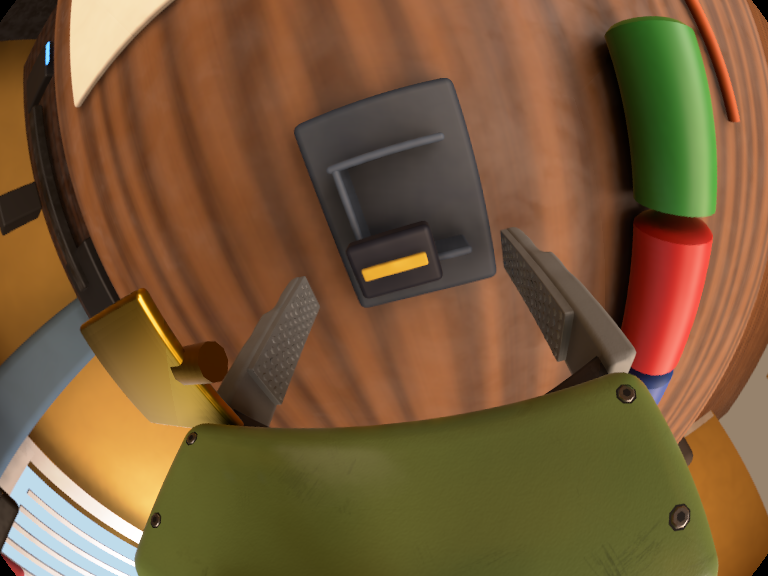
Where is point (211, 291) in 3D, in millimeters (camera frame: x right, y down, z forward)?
(-142, 3, 203)

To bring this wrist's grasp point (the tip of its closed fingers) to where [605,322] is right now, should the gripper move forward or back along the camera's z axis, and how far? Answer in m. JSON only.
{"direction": "back", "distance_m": 0.084}

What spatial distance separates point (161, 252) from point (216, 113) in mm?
128

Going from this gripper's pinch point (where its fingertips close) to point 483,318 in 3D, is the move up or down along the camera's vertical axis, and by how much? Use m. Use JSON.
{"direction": "down", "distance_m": 0.031}

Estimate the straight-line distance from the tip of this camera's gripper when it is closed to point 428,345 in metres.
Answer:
0.088

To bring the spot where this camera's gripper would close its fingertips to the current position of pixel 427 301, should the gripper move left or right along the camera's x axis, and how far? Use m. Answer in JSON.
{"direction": "right", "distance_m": 0.020}

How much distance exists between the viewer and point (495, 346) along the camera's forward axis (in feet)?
0.687

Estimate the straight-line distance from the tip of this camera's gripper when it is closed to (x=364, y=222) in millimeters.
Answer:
33

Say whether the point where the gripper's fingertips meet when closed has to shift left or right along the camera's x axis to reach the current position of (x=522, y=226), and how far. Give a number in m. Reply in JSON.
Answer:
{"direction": "right", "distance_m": 0.079}

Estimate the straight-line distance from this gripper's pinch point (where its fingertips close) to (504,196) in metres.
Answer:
0.080

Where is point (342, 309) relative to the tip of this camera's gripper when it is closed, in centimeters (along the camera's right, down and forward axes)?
(-4.0, 2.4, 5.6)

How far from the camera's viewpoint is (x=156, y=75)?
11.8cm

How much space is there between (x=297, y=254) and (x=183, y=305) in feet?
0.441

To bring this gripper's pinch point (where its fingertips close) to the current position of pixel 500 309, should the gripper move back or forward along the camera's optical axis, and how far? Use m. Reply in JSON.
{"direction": "forward", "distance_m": 0.047}

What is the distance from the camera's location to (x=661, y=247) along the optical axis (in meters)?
0.112

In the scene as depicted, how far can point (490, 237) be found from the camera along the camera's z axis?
0.152 meters

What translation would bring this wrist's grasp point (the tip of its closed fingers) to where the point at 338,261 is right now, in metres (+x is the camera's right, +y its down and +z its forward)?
(-0.040, -0.009, 0.038)

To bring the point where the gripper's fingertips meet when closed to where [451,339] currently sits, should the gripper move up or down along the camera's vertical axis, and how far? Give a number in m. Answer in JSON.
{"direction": "down", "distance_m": 0.048}

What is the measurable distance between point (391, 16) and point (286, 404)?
333mm

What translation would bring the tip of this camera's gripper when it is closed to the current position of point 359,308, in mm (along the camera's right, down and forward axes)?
(-28, 23, 54)
